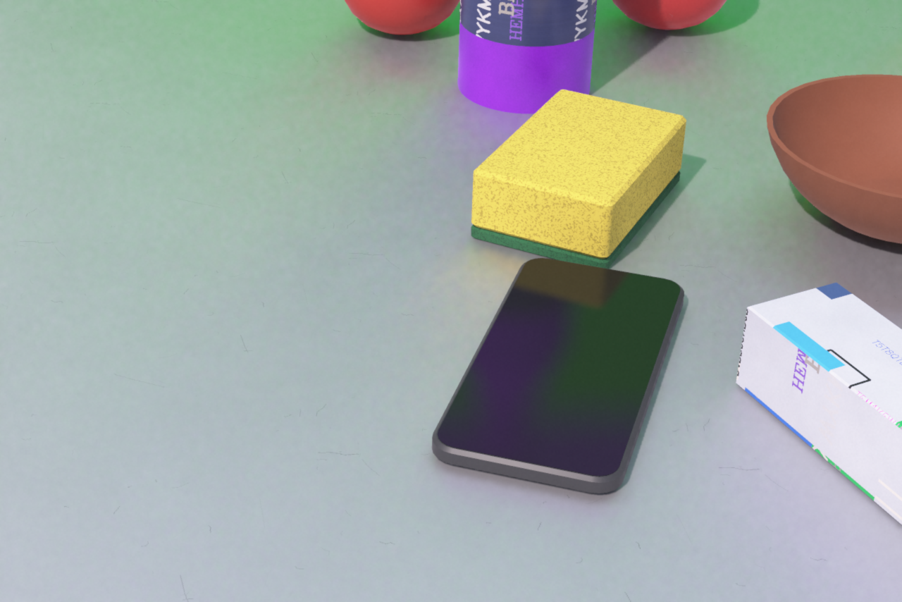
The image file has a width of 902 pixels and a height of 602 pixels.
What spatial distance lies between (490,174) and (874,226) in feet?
0.592

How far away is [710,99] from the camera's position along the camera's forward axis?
3.021 feet

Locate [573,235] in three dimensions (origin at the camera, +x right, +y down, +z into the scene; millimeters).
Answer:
(57, -30, 748)

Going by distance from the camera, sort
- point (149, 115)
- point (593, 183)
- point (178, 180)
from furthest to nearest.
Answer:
point (149, 115) > point (178, 180) > point (593, 183)

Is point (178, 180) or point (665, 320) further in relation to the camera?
point (178, 180)

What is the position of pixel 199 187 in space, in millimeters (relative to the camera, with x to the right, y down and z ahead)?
(-127, -57, 812)

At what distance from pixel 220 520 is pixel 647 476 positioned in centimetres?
16.3

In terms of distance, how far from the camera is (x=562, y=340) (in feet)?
2.249

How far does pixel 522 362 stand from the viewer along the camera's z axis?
2.199 feet

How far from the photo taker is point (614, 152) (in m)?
0.776

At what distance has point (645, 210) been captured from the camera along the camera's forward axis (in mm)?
786

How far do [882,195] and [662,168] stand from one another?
4.43 inches

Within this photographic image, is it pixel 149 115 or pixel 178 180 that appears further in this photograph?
pixel 149 115

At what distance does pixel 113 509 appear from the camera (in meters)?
0.595

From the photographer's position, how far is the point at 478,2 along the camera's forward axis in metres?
0.877

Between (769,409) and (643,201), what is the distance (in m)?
0.156

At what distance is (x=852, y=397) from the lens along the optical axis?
608mm
